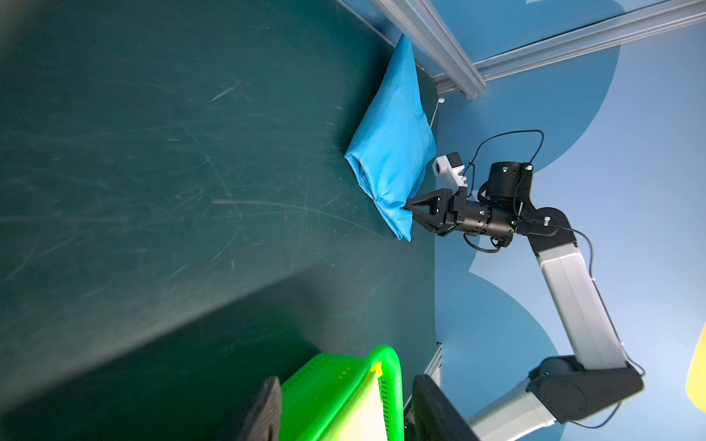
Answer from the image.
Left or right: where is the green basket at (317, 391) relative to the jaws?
Left

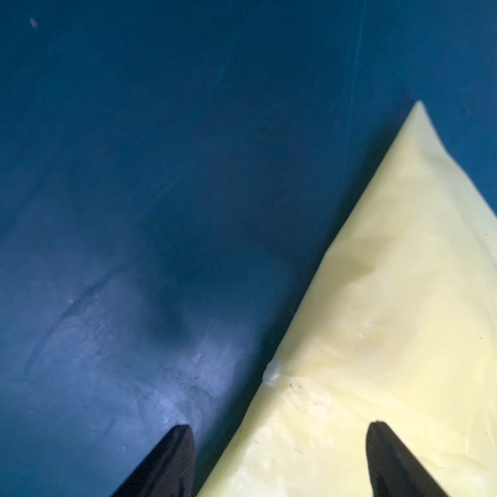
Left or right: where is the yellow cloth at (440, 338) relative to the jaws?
Right

